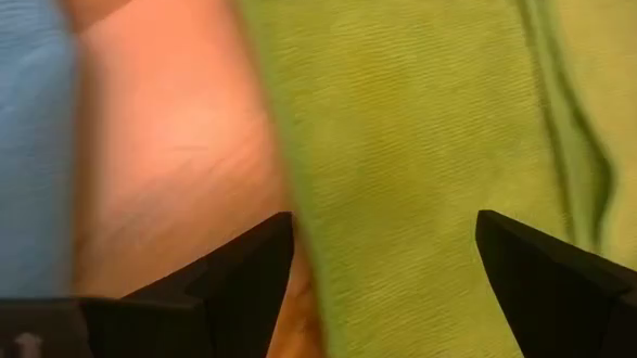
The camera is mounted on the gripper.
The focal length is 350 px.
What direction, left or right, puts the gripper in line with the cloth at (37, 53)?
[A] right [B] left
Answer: B
